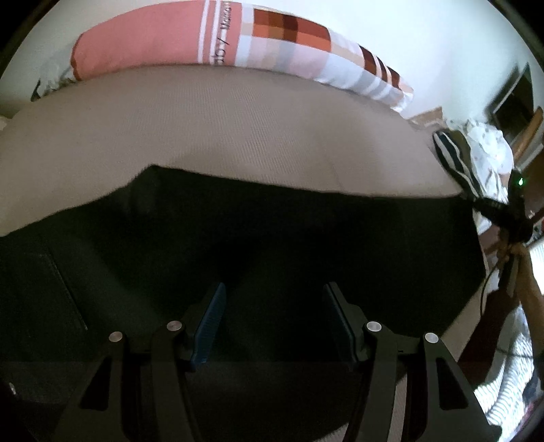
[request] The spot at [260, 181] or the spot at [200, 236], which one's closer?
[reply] Pretty sure it's the spot at [200, 236].
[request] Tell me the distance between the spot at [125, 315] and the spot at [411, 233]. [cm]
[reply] It comes to 32.2 cm.
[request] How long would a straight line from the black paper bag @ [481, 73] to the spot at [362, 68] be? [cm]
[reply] No black paper bag in view, so I can't say.
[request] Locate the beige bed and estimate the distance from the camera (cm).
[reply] [204, 136], 21.3 cm
